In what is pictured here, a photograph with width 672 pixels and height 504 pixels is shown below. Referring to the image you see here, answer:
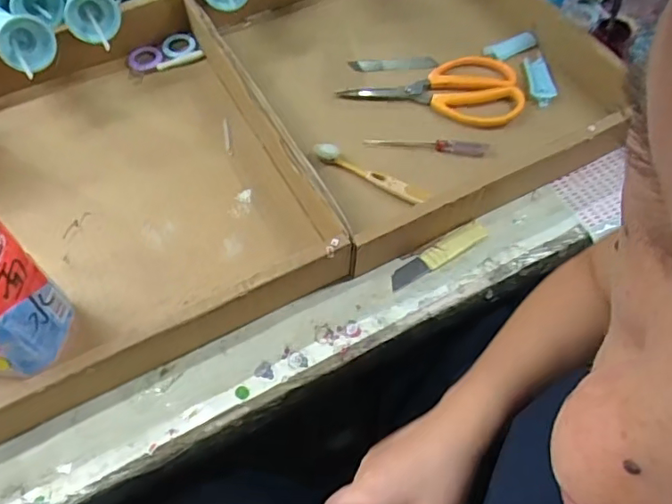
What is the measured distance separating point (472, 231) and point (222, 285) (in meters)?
0.23

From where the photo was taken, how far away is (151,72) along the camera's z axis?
615 millimetres

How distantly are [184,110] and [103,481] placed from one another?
369 millimetres

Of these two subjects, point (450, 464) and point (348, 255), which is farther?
point (348, 255)

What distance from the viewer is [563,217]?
20.98 inches

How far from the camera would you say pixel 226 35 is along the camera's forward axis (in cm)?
64.9

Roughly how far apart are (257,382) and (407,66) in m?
0.38

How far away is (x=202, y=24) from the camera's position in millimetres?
585

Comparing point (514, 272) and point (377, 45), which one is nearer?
point (514, 272)

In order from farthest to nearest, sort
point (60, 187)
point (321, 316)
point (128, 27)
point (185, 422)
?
point (128, 27)
point (60, 187)
point (321, 316)
point (185, 422)

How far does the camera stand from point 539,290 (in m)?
0.46

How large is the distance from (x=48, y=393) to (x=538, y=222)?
43.5cm

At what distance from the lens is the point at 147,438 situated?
0.42m

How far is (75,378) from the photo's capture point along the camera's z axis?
1.309 ft

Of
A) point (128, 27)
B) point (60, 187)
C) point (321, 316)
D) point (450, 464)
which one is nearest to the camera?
point (450, 464)

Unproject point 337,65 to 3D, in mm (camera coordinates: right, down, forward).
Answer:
(1, -206, 620)

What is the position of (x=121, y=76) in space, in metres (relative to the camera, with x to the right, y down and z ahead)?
(-0.235, -0.193, 0.616)

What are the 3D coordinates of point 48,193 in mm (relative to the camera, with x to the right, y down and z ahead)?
(-273, -55, 533)

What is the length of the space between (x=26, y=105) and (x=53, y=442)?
350mm

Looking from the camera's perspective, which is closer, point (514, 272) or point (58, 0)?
point (514, 272)

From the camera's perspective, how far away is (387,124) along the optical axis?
0.57 m

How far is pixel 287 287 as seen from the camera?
1.475 ft

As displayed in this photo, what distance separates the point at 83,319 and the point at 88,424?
88 millimetres
